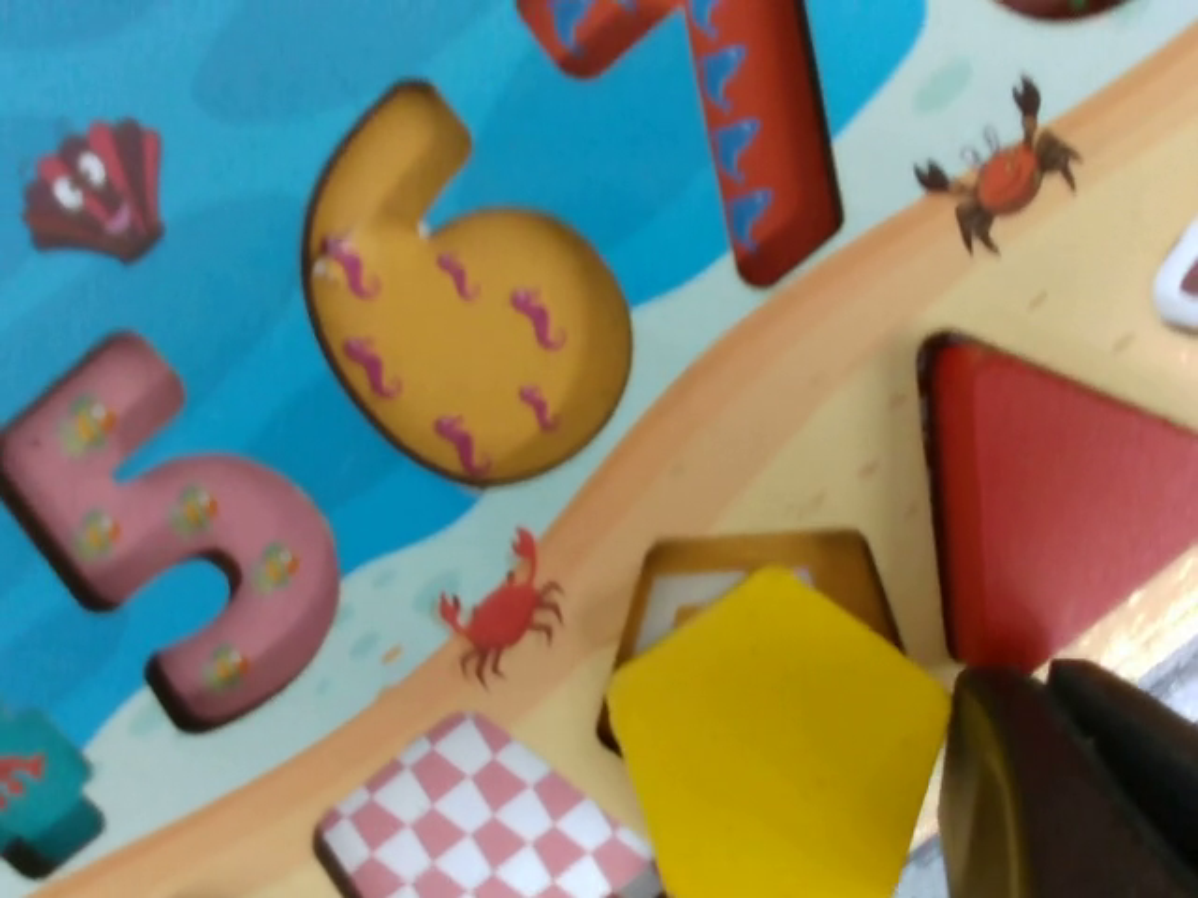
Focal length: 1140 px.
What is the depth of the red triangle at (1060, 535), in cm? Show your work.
True size ≈ 2.8 cm
Opposite edges: (1060, 376), (1060, 648)
Apparent size = 648 - 376 = 272 px
Distance from the camera = focal length · true size / apparent size = 1140 · 2.8 / 272 = 11.7 cm
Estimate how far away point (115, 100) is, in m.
0.108
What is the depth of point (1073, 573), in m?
0.116
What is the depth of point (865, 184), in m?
0.113
